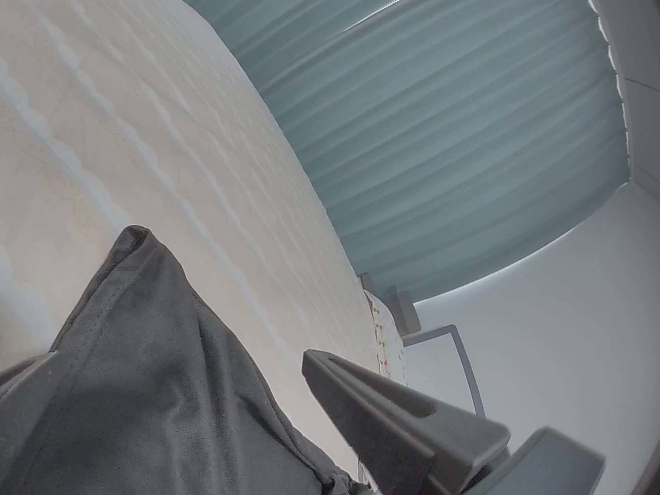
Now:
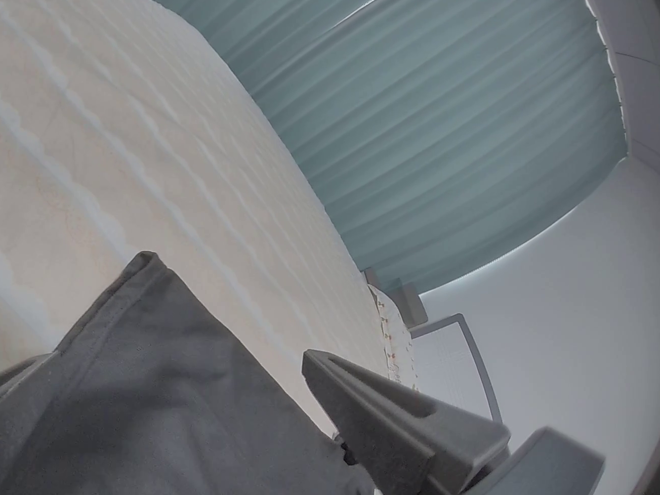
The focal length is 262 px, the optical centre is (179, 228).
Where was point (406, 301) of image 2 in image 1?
[400, 309]
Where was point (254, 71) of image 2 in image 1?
[262, 69]
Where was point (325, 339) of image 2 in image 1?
[324, 343]
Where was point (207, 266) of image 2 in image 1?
[217, 266]
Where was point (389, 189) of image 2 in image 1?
[391, 196]
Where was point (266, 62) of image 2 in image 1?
[276, 60]
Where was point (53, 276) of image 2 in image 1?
[58, 273]
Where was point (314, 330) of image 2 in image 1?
[315, 333]
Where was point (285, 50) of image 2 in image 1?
[295, 50]
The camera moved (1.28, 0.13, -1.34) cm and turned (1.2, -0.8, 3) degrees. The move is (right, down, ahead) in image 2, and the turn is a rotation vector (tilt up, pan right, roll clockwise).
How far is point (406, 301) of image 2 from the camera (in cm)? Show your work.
In image 1: (400, 309)
Lens distortion: too large to triangulate
Depth by eye ≈ 129.8 cm
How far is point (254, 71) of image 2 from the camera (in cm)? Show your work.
In image 1: (262, 69)
Lens distortion: too large to triangulate
Depth by eye ≈ 120.3 cm
